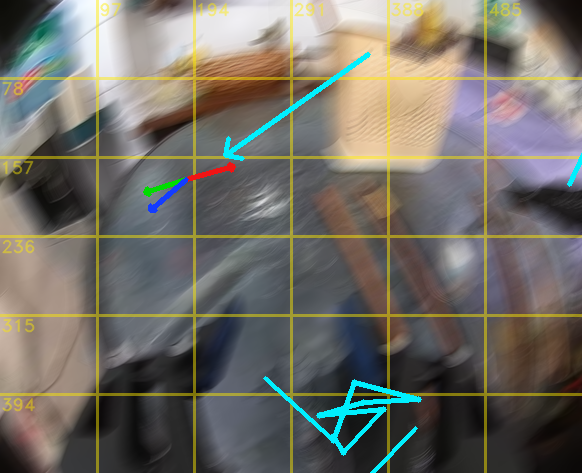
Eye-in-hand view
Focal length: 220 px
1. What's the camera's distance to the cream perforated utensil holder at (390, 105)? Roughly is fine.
about 7 inches
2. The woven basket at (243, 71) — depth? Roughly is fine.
about 21 inches
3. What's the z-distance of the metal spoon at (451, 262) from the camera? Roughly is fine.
about 5 inches
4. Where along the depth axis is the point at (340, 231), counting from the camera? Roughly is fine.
about 7 inches
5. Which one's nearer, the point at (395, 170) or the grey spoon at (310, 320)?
the grey spoon at (310, 320)
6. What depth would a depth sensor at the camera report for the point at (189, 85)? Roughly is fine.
about 23 inches
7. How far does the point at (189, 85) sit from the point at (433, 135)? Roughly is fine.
about 31 inches
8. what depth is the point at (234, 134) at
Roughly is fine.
about 13 inches
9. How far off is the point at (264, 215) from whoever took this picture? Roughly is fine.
about 7 inches
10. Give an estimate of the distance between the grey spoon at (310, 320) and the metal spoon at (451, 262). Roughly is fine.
about 4 inches
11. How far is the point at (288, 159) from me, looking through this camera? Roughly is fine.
about 10 inches
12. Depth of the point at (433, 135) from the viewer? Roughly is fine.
about 8 inches
